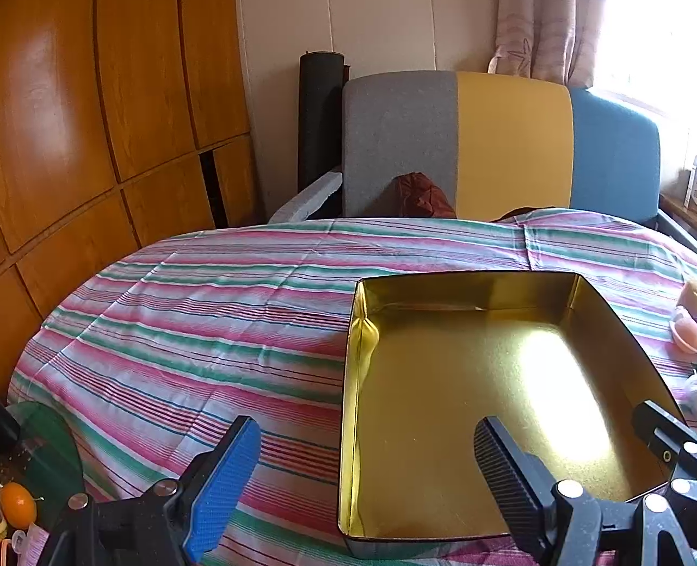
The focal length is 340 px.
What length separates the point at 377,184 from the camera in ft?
3.53

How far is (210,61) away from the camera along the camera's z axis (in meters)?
1.01

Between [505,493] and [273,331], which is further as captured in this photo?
[273,331]

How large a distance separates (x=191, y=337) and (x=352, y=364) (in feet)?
0.79

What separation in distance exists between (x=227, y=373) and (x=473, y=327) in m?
0.28

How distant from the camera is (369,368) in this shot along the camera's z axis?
1.054ft

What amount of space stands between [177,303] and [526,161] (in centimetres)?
100.5

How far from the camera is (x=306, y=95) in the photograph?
1108 millimetres

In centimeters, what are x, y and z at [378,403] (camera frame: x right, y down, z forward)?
(2.6, 10.7, 28.3)

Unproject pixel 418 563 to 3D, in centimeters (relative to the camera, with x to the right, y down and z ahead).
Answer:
(4.4, 17.9, 15.6)

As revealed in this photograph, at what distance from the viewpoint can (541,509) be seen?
56 mm

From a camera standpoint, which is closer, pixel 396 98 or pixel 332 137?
pixel 396 98

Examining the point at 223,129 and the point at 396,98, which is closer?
the point at 396,98

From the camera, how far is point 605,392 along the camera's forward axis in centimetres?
24.7

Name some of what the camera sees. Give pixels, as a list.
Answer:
- empty gold tin tray [358, 383]

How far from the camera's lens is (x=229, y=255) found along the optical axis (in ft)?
1.95

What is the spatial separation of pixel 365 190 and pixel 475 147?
388 millimetres

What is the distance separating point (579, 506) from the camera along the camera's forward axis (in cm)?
5.2
